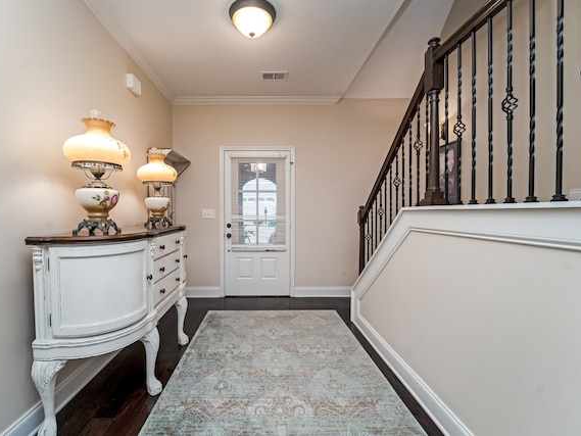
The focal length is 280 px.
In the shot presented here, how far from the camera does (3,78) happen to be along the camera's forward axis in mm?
1304

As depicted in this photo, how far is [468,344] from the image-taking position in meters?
1.38

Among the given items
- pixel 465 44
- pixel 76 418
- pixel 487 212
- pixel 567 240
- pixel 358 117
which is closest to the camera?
pixel 567 240

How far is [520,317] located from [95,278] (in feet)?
6.28

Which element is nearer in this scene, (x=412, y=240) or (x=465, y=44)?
(x=412, y=240)

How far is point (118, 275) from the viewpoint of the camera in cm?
146

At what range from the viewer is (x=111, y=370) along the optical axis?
2.03 metres

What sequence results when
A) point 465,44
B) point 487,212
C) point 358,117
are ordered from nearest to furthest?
point 487,212, point 465,44, point 358,117

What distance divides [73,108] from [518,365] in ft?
8.99

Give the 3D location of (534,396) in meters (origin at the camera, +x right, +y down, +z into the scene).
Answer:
(0.89, 0.65, 1.04)

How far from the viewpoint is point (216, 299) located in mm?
3709

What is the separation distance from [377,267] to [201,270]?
2438 mm

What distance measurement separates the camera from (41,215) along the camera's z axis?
1.53 metres

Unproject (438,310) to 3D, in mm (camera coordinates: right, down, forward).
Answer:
(843, 531, 1609)

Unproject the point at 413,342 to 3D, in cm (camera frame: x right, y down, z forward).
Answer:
(81, 83, 186)

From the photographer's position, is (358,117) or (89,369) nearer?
(89,369)

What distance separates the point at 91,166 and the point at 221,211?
2279mm

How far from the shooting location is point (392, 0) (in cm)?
208

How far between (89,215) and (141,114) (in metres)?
1.63

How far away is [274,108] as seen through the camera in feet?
12.4

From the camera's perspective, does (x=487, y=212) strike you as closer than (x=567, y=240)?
No

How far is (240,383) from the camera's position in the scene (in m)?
1.87

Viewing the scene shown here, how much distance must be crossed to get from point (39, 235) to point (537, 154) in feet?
11.7
